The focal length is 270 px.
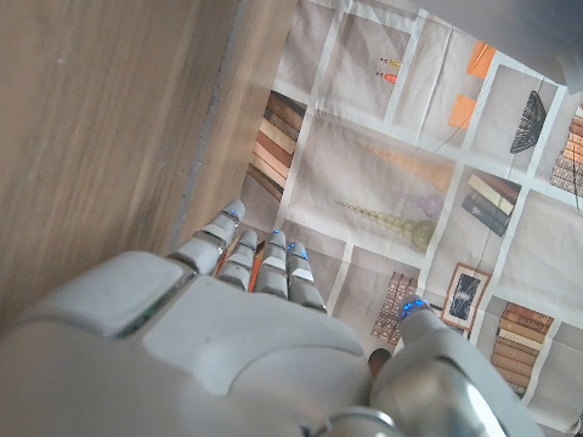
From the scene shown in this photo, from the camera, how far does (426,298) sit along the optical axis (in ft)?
1.782

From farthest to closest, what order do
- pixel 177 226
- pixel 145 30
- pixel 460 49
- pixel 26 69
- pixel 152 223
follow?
1. pixel 460 49
2. pixel 177 226
3. pixel 152 223
4. pixel 145 30
5. pixel 26 69

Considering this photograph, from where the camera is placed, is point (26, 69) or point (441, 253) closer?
point (26, 69)

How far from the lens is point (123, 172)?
16.6 cm

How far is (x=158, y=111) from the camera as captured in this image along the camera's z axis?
0.603ft

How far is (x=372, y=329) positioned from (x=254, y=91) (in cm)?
46.4

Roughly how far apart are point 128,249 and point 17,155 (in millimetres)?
102

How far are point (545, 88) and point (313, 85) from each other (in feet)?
1.451

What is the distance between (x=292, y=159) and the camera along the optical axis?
1.755ft

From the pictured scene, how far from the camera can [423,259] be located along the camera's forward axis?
0.542 meters

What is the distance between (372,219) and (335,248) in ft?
0.298

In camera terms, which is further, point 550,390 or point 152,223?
point 550,390

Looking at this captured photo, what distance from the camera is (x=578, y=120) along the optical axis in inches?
20.39

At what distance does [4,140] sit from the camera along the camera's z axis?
0.097m

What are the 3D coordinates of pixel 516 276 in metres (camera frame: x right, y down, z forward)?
(0.457, 0.109, 0.537)

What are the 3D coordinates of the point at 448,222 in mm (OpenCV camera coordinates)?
(314, 9, 534)

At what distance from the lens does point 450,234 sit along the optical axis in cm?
53.5

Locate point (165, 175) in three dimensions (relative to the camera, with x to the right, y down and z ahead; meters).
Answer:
(-0.099, -0.031, 0.219)

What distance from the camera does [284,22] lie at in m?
0.473

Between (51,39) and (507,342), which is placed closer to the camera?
(51,39)

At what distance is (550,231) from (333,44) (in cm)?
54.9

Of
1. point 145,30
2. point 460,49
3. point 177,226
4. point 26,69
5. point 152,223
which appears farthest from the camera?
point 460,49

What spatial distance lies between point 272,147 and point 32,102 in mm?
444
